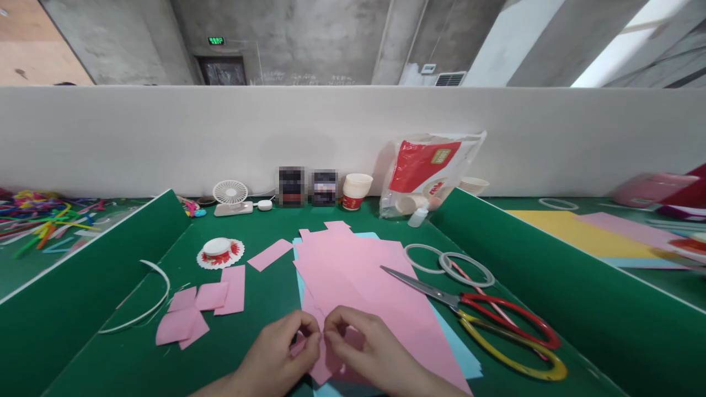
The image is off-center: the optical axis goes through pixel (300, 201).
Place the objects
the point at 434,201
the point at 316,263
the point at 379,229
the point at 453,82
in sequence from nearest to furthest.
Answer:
the point at 316,263 → the point at 379,229 → the point at 434,201 → the point at 453,82

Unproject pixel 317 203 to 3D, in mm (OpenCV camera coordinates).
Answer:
(58, 11, 614)

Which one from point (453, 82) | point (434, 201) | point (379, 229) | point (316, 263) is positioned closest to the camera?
point (316, 263)

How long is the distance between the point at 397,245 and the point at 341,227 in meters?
0.14

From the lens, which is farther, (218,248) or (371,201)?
(371,201)

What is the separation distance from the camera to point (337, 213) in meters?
0.56

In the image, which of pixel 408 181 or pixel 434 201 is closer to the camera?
pixel 408 181

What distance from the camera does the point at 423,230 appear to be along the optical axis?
1.591 feet

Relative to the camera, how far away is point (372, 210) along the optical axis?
22.48 inches

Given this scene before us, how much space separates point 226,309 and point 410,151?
0.54 meters

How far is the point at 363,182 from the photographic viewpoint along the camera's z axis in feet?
1.57

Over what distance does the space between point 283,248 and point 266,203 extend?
0.715 feet

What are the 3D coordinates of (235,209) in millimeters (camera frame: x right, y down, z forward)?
(-200, 34, 545)

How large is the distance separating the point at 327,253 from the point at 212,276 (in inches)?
9.57

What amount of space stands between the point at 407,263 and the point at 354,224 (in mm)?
169

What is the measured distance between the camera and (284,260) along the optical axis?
0.38m

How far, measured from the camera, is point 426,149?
38.5cm

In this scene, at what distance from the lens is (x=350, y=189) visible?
1.643 ft

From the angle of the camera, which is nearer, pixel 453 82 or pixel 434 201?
pixel 434 201

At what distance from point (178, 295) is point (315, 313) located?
243 mm

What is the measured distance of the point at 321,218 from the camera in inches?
20.76

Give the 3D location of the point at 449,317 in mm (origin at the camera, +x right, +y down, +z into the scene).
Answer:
(235, 244, 281)

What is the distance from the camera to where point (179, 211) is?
0.46 m
